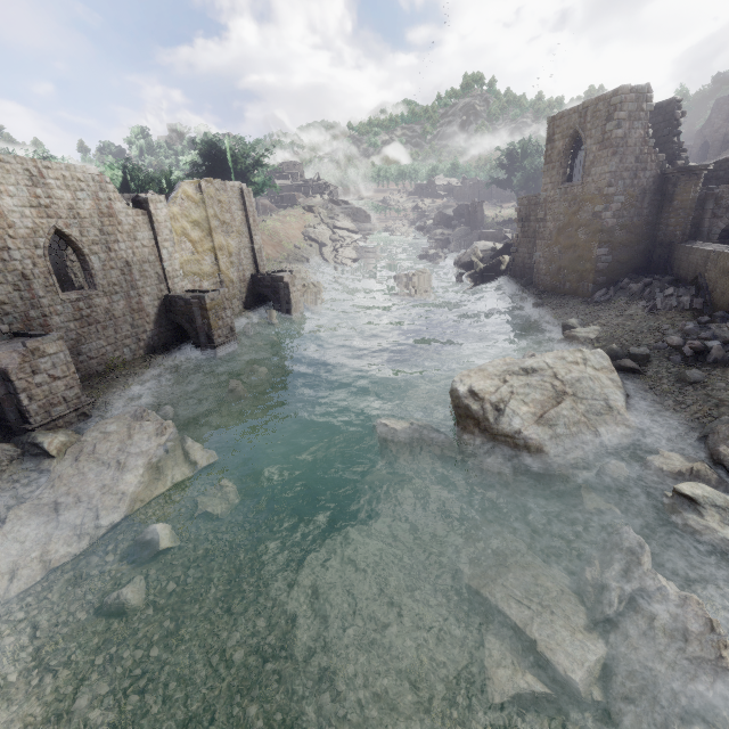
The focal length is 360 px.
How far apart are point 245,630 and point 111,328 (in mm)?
17095

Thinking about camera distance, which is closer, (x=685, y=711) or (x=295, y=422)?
(x=685, y=711)

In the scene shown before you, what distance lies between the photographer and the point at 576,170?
51.2 m

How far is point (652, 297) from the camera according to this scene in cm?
1925

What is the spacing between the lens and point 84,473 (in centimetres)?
1217

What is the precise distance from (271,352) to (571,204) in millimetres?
21718

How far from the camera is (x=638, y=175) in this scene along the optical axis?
21.1m

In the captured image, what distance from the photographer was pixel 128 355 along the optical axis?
20266 mm

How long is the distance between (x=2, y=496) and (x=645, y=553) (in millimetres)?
18391

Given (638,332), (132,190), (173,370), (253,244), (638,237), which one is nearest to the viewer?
(638,332)

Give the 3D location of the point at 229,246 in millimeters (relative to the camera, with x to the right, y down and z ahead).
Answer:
(-10294, -8991, 27797)

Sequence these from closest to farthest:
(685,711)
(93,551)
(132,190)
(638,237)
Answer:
(685,711) < (93,551) < (638,237) < (132,190)

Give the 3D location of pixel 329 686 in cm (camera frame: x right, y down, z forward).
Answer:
(-73, 675, 765)

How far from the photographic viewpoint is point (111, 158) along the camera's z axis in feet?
120

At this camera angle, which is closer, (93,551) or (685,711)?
(685,711)

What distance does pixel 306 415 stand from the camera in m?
17.3

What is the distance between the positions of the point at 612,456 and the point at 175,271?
80.4ft

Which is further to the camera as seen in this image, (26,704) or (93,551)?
(93,551)

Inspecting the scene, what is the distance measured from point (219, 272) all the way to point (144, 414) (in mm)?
14543

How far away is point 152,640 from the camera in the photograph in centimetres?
847

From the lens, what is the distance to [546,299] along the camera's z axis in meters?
25.5

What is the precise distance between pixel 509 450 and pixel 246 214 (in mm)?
27162

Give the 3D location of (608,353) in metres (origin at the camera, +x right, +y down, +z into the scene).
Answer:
(10.85, -0.48, 16.19)
